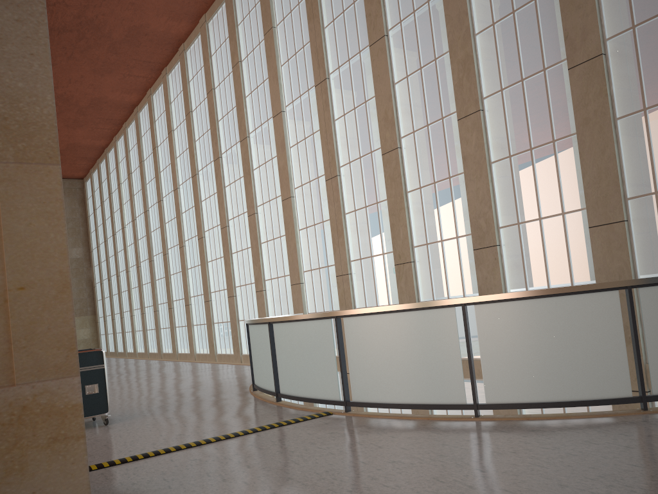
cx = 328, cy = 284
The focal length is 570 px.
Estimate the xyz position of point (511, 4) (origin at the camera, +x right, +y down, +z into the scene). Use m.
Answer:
(4.40, -6.75, 13.74)

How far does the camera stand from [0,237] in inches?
207

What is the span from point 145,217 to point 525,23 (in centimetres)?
3176

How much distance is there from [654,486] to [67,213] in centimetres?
5906

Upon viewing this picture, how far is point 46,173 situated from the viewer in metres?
5.50

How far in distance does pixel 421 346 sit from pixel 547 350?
182cm

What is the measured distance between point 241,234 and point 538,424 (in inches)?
845

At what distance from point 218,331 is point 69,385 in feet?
83.4

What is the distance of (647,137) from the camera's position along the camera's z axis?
1127 cm

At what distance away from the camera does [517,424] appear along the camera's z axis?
7677mm

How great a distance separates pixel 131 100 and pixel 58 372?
123 feet

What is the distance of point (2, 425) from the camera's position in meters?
5.11

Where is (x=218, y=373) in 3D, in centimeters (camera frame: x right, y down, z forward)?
(-388, 311, 1989)

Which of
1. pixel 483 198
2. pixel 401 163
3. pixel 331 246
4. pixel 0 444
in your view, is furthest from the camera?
pixel 331 246

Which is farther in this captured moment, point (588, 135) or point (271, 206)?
point (271, 206)

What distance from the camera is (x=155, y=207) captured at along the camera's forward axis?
126ft

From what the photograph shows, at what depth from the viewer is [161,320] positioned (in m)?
39.0

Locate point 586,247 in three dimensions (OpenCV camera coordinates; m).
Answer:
(5.69, -0.82, 12.54)

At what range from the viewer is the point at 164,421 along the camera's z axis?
11.1 metres

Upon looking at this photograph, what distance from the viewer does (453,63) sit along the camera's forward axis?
15183mm

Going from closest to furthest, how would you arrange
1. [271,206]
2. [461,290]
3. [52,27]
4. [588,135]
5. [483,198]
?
[588,135] < [483,198] < [461,290] < [271,206] < [52,27]

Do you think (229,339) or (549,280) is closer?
(549,280)
